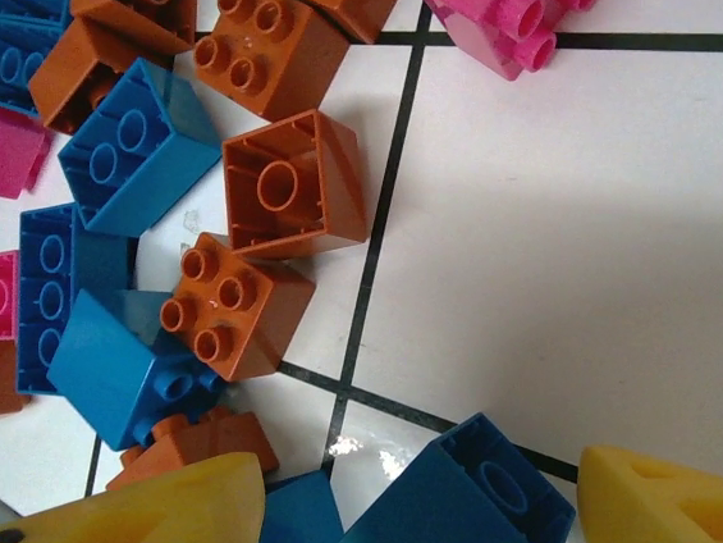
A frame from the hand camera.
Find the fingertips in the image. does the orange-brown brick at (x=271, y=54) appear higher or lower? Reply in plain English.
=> In the image, the orange-brown brick at (x=271, y=54) appears higher than the fingertips.
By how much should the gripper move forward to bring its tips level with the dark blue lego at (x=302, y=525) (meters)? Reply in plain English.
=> The approach-axis offset between the TCP and the dark blue lego at (x=302, y=525) is 0.022 meters.
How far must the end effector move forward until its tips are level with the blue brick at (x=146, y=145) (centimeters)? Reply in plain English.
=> The forward distance from the fingertips along the tool axis to the blue brick at (x=146, y=145) is 9.0 centimeters.
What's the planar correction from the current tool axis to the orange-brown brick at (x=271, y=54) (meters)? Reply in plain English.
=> Aligning the claw with the orange-brown brick at (x=271, y=54) in the gripper's frame takes 0.039 meters to the left and 0.069 meters up.
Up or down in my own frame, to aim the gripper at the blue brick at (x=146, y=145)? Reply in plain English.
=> For pointing at the blue brick at (x=146, y=145), the required vertical shift in the tool frame is up.
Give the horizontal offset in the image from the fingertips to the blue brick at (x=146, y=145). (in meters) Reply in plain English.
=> Centering the tool tip on the blue brick at (x=146, y=145) calls for a sideways translation of 0.082 meters to the left.
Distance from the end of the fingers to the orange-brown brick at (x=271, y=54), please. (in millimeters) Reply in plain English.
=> The gap from the gripper tips to the orange-brown brick at (x=271, y=54) is around 114 millimeters.
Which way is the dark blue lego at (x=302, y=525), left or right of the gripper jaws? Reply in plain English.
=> The lateral correction needed for the dark blue lego at (x=302, y=525) is to the left.
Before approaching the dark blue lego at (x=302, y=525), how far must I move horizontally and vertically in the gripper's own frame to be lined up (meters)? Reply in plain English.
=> To center the dark blue lego at (x=302, y=525) on the tool axis, the gripper moves 0.029 meters to the left and 0.041 meters down.
